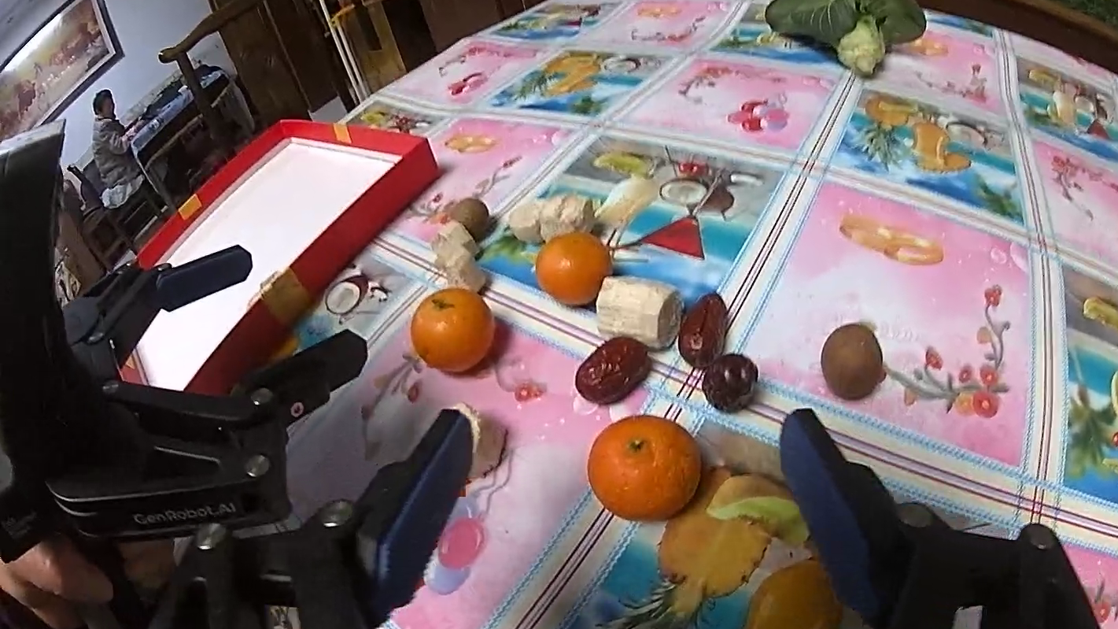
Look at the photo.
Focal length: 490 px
The nearer to the camera, of the brown fruit at pixel column 850, row 353 and the orange at pixel column 644, row 463, is the orange.
The orange at pixel column 644, row 463 measures 32 mm across.
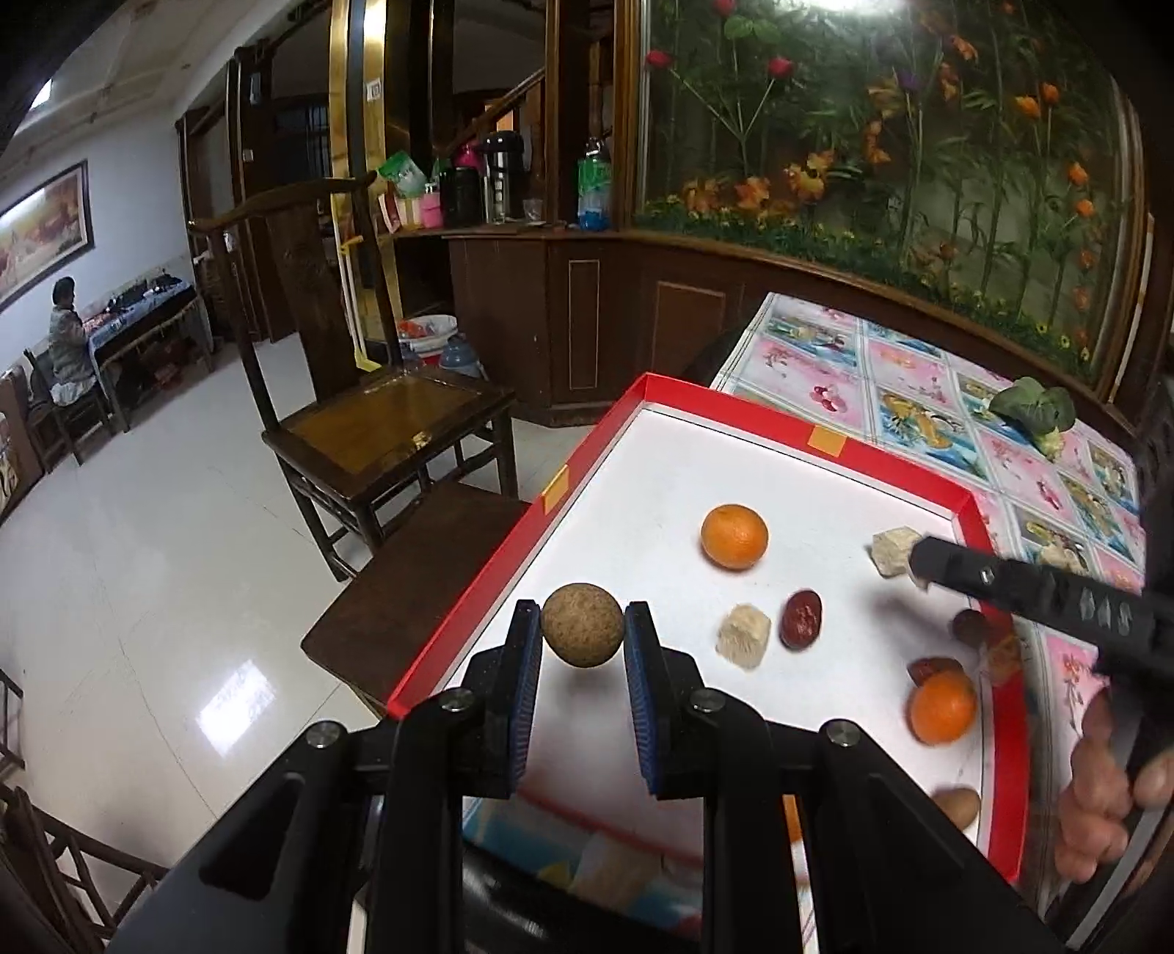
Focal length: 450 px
The nearer to the camera, of the brown round fruit at pixel column 580, row 614 and the pale chunk at pixel column 743, row 634, is the brown round fruit.
The brown round fruit at pixel column 580, row 614 measures 22 mm across.
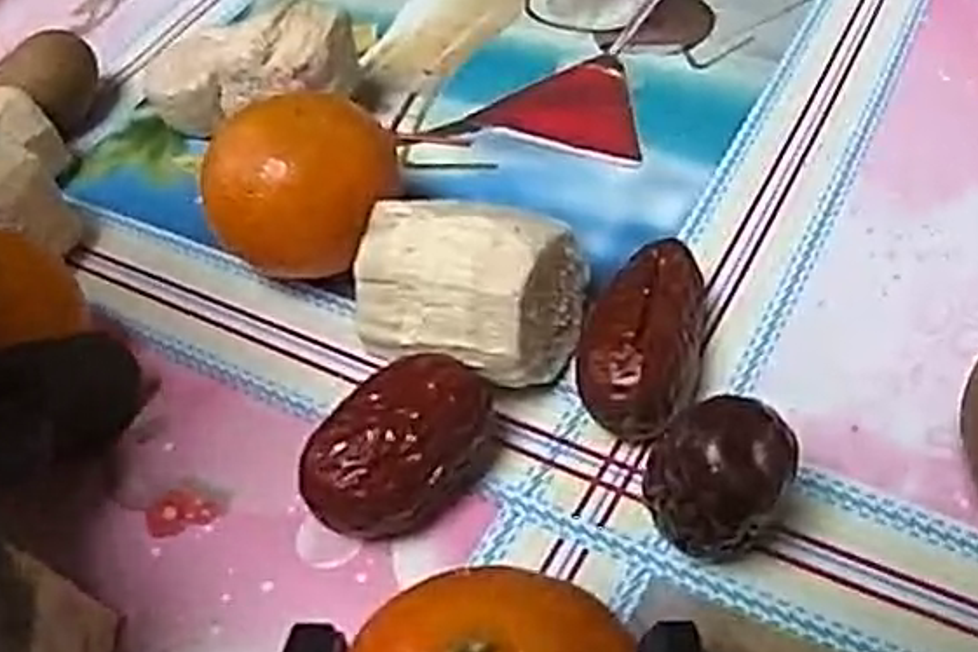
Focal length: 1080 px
The brown fruit at pixel column 405, row 440 measures 19 mm across.
